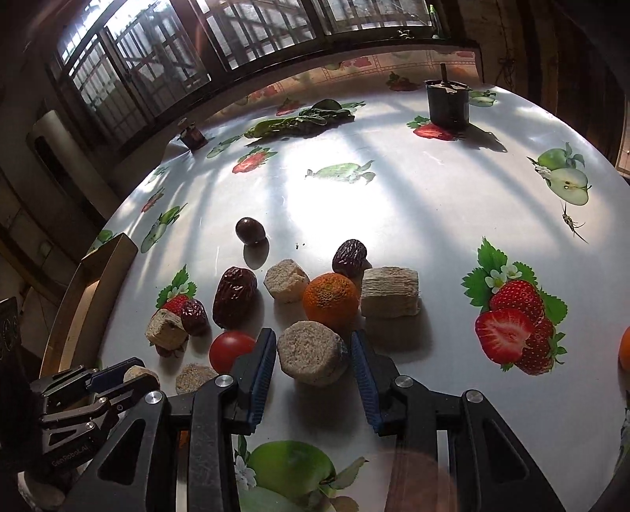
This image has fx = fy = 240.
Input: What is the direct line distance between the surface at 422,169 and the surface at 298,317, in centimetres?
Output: Close to 17.9cm.
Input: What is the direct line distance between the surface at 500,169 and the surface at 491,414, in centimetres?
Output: Close to 22.9cm.
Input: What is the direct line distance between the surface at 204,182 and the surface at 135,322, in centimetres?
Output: Close to 24.6cm.
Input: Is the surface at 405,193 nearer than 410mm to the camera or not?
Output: yes
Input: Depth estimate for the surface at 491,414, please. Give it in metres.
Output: About 0.051m.
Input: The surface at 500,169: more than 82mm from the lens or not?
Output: yes
